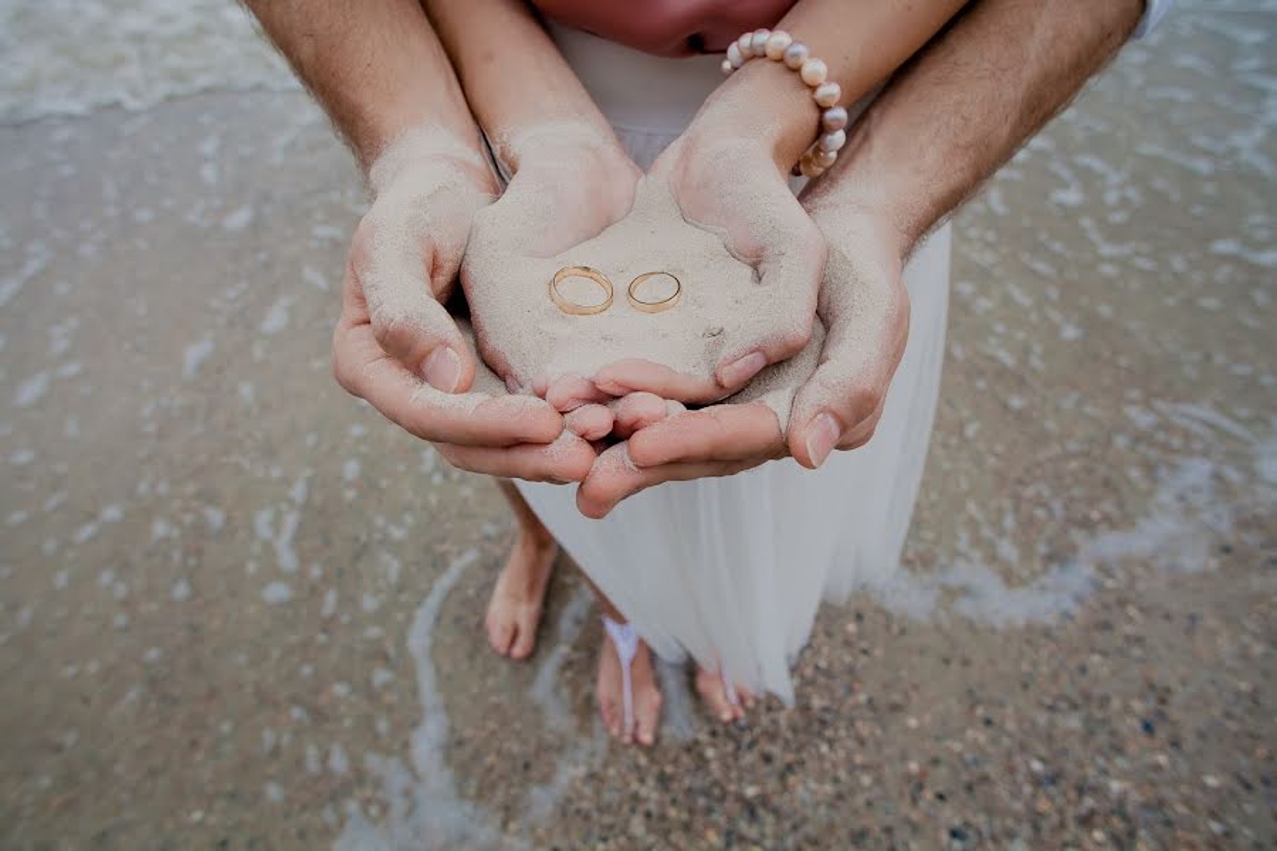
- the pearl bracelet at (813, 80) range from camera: 452 mm
